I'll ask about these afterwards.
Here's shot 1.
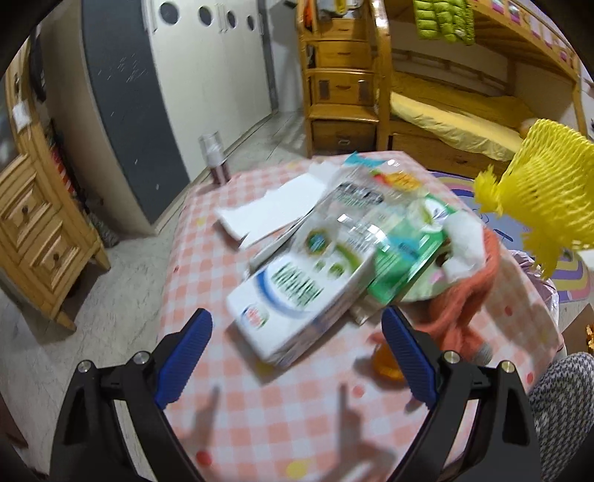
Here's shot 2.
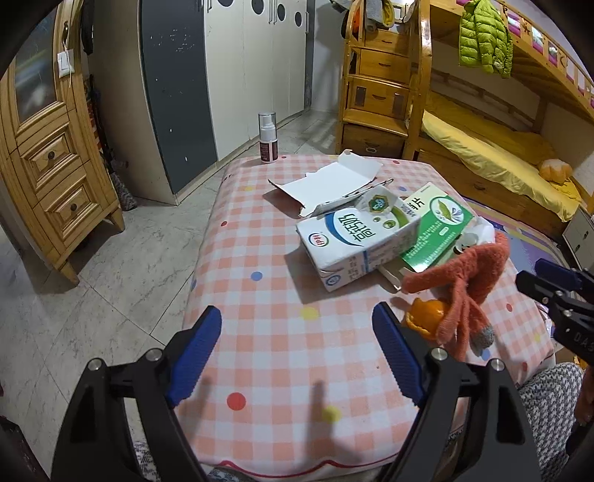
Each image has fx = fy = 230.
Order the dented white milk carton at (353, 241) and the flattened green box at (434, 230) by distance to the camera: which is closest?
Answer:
dented white milk carton
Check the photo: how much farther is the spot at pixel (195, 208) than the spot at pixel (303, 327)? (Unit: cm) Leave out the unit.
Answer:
82.3
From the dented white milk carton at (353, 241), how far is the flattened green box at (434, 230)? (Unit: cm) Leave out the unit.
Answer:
11.2
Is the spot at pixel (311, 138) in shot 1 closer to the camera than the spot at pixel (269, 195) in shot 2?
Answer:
No.
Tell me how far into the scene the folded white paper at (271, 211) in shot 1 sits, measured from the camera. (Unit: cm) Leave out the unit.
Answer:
30.2
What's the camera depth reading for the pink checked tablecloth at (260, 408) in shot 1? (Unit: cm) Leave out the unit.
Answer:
14.2
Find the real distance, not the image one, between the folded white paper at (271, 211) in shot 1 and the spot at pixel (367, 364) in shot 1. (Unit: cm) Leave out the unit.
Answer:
22.0
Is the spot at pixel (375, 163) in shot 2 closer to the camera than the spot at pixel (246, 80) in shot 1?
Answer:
Yes.
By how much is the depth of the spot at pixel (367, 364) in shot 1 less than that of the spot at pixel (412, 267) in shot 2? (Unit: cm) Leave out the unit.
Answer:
4.3
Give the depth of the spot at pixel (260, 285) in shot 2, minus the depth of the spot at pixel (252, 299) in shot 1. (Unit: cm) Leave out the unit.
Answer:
5.1
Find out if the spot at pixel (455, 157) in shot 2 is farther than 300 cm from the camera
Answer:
No.
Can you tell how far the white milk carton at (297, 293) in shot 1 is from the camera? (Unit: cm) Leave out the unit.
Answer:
16.2
